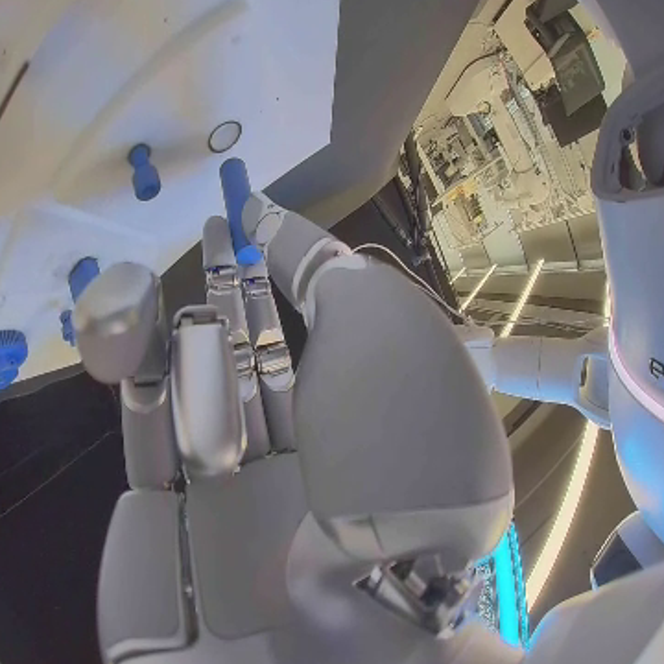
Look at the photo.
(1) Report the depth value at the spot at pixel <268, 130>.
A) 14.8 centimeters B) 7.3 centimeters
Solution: A)
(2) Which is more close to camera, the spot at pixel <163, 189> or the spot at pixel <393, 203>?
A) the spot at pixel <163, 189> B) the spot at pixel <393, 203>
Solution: A)
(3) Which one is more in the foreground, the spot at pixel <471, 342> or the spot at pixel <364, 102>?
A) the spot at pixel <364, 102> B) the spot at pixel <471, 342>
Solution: A)
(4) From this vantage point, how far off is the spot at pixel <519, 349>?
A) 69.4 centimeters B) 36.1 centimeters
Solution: B)
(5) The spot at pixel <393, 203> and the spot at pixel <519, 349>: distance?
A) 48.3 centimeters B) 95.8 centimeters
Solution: A)
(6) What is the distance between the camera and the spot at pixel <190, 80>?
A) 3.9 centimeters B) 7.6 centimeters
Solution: B)
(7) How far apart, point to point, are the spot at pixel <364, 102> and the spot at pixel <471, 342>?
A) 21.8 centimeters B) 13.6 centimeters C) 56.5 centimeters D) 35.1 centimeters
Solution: D)
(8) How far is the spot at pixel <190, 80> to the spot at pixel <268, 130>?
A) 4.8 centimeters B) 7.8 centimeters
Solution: B)
